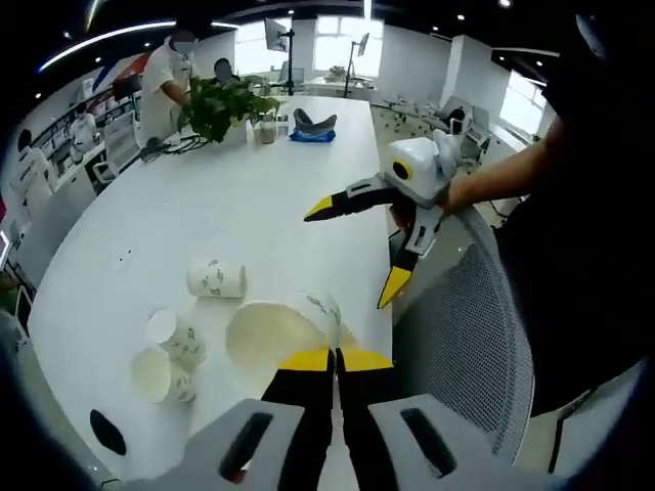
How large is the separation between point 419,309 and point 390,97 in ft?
17.050

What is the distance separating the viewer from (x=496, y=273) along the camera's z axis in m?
0.224

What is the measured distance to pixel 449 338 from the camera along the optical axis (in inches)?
10.42

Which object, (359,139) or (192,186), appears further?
(359,139)

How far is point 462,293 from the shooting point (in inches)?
11.20

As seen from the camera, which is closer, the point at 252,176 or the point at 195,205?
the point at 195,205

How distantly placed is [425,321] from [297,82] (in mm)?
4557

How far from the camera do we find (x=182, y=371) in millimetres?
194

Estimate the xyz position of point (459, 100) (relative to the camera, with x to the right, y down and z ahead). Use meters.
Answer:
(1.858, -2.108, 2.246)

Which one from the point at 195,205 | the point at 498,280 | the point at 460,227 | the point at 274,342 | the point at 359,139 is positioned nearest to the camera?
the point at 274,342

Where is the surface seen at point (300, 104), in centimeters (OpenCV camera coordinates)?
(-22.4, -98.7, 129.2)

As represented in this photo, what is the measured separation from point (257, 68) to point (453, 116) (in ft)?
14.185

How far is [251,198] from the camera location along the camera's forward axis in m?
0.505

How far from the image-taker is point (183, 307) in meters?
0.298

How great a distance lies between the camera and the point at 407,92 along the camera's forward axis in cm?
384.9

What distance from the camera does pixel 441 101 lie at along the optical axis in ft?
12.217

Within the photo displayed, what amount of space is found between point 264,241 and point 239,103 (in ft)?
1.787
